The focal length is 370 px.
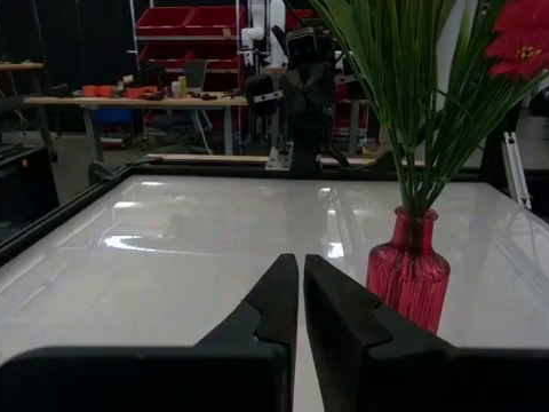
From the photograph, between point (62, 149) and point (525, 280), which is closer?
point (525, 280)

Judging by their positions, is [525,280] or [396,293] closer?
[396,293]

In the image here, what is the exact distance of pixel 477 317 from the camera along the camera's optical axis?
0.359 meters

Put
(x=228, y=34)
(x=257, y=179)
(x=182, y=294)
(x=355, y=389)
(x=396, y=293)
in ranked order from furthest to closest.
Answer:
(x=228, y=34)
(x=257, y=179)
(x=182, y=294)
(x=396, y=293)
(x=355, y=389)

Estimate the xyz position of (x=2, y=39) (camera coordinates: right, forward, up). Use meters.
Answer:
(-3.014, 4.043, 1.846)

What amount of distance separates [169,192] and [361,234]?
1.171 ft

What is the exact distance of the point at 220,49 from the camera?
4.207 m

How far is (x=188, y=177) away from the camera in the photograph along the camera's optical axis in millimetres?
758

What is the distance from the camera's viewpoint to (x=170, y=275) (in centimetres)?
42.6

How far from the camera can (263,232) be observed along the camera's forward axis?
0.530m

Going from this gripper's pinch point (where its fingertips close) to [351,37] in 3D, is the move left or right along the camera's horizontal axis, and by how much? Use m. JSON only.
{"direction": "right", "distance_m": 0.041}

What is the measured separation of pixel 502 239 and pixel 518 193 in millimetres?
186

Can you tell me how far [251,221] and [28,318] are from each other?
308 mm

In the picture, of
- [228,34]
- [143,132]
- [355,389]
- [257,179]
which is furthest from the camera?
[143,132]

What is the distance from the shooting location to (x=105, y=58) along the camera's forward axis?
4228mm

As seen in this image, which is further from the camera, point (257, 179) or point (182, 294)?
point (257, 179)

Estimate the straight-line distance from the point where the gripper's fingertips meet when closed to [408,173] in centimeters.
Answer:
17.8

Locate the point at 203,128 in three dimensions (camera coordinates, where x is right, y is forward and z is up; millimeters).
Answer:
(-683, 3531, 736)

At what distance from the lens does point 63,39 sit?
4140 millimetres

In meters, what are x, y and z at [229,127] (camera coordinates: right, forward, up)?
(-0.378, 3.089, 0.652)

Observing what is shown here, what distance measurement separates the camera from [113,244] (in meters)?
0.494

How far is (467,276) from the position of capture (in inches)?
16.75

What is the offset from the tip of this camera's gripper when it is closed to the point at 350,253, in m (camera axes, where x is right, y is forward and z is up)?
(0.088, 0.364, -0.040)

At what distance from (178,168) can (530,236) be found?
2.088 ft

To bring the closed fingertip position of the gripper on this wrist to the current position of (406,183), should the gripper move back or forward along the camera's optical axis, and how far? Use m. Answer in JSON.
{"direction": "forward", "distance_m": 0.154}

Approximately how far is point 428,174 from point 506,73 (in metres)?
0.076

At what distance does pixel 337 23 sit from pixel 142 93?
3.033 meters
